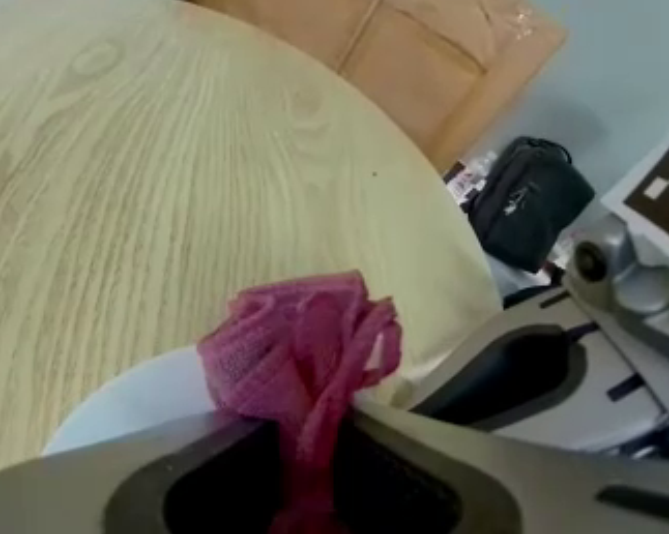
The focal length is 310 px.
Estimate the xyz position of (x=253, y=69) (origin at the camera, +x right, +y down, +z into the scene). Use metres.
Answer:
(-0.078, -0.199, 0.271)

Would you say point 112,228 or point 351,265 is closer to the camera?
point 112,228

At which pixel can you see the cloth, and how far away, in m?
[301,346], 0.091 m

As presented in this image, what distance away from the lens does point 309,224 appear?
19.8cm

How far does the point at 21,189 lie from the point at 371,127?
0.324m

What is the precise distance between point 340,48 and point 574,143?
0.793 m

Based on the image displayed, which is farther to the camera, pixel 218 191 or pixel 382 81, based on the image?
pixel 382 81

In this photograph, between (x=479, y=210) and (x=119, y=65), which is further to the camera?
(x=479, y=210)

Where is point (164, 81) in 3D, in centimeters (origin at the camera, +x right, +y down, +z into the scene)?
(-12.9, -14.3, 19.5)

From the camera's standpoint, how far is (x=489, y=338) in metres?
0.134

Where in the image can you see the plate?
[125, 396]

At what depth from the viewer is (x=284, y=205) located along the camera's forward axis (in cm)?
19.6

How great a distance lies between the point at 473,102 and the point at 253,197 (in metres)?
0.744

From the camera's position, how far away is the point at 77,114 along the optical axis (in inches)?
5.51

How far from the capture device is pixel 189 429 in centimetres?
7.4

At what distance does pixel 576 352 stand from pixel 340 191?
0.600 ft

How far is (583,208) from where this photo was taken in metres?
0.907

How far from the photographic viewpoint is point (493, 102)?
678 mm

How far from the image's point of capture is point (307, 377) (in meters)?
0.092
